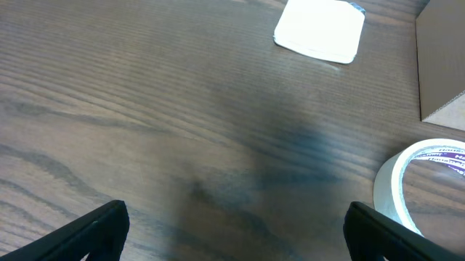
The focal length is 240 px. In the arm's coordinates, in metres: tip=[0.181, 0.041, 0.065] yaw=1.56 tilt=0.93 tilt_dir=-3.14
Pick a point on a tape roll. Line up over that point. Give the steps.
Tape roll: at (443, 151)
Going straight down, the gripper lands at: (233, 230)
Offset right in the image ≈ 0.152 m
Offset up in the image ≈ 0.054 m
Image right, in the arm's axes = (cos(yaw), sin(yaw)) = (cos(1.56), sin(1.56)) = (0.011, 1.000)
Image up, in the arm's axes = (-sin(yaw), cos(yaw)) = (-1.000, 0.011)
Move = offset right × image right + offset up × image up = 0.152 × (0.011, 1.000) + 0.054 × (-1.000, 0.011) = (-0.052, 0.153) m
Goal = tip + move = (0.181, 0.041) + (-0.052, 0.153) = (0.129, 0.194) m
Length of the move = √((-0.052)² + 0.153²) = 0.162 m
Lined up already (within 0.02 m)? 0.162 ≥ 0.02, so no
